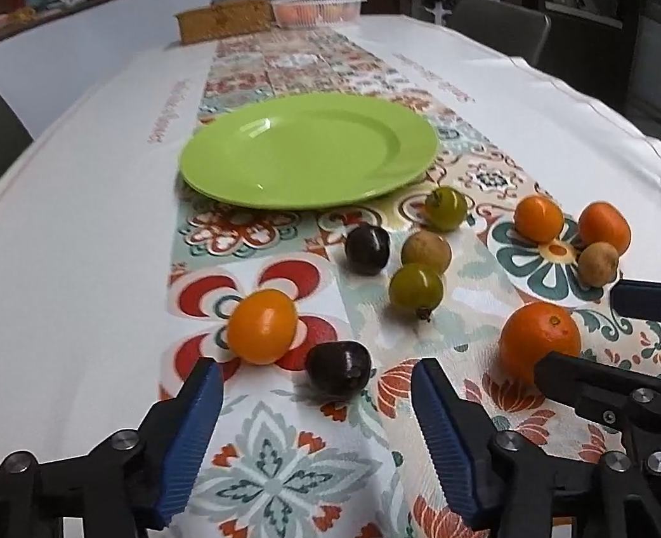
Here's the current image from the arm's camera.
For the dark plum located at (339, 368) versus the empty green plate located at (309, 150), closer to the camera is the dark plum.
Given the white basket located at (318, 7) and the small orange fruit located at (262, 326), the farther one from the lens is the white basket.
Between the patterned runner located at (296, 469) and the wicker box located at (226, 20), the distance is 1063 mm.
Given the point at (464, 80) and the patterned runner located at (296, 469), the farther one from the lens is the point at (464, 80).
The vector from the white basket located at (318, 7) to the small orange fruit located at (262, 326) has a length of 1006 mm.
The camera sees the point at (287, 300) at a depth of 184 mm.
